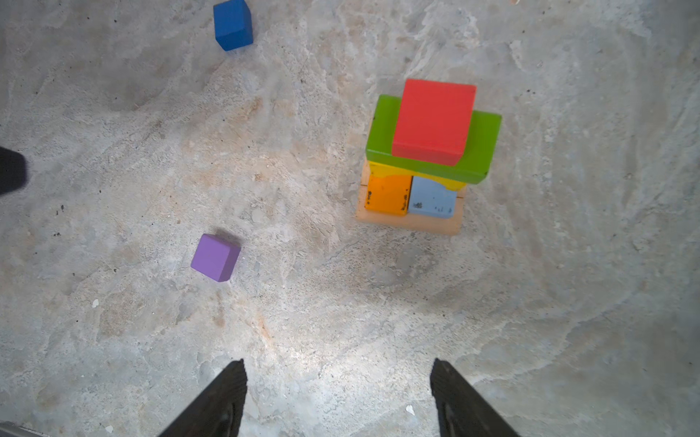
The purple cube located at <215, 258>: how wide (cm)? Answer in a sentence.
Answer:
The true width of the purple cube located at <215, 258> is 3.4 cm.
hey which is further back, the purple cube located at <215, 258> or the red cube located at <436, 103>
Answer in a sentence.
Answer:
Measured from the camera, the farther of the purple cube located at <215, 258> and the red cube located at <436, 103> is the purple cube.
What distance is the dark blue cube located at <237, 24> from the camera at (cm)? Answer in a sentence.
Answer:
The dark blue cube located at <237, 24> is at a depth of 21.6 cm.
